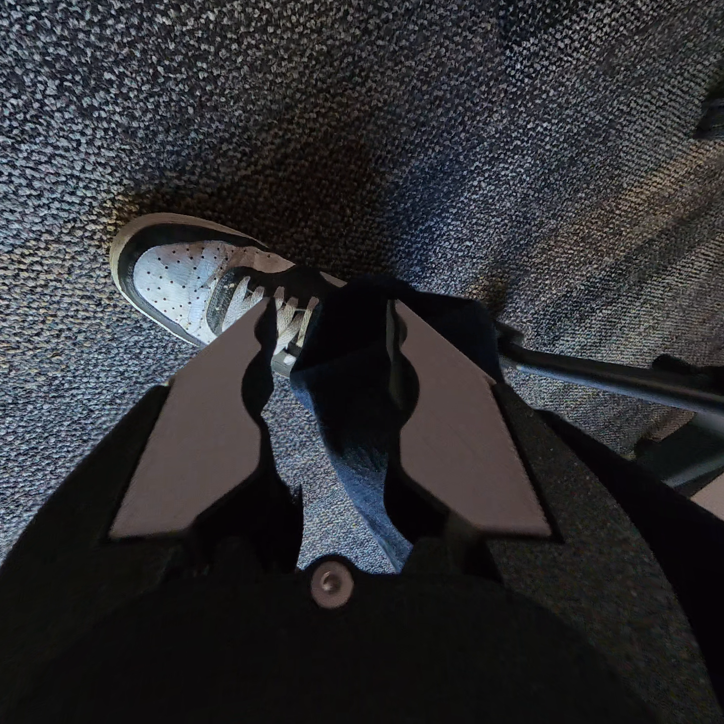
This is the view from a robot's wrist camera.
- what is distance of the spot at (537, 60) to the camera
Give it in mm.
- 369 mm
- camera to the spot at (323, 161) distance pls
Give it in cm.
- 32.8 cm
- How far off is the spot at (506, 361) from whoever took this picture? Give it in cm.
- 54.8 cm
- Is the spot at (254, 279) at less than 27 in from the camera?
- yep
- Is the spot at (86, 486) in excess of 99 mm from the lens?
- nope
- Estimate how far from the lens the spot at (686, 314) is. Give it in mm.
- 709 mm
